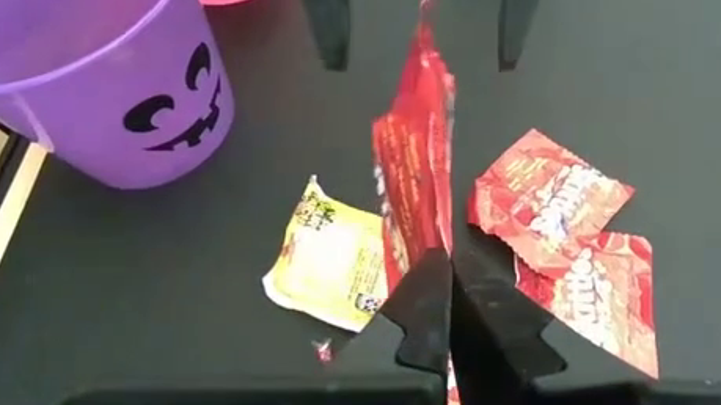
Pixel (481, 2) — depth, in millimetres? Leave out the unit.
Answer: 376
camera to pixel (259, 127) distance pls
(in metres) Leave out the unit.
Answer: 0.348
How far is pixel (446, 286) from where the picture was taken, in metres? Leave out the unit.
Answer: 0.085
